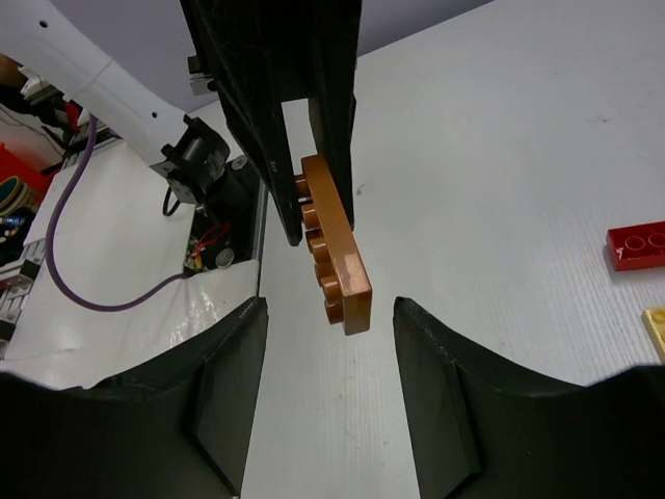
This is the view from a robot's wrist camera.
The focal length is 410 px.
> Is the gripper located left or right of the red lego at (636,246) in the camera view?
left
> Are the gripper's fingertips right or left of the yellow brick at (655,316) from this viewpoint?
left
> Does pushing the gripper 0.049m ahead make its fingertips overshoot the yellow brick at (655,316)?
no
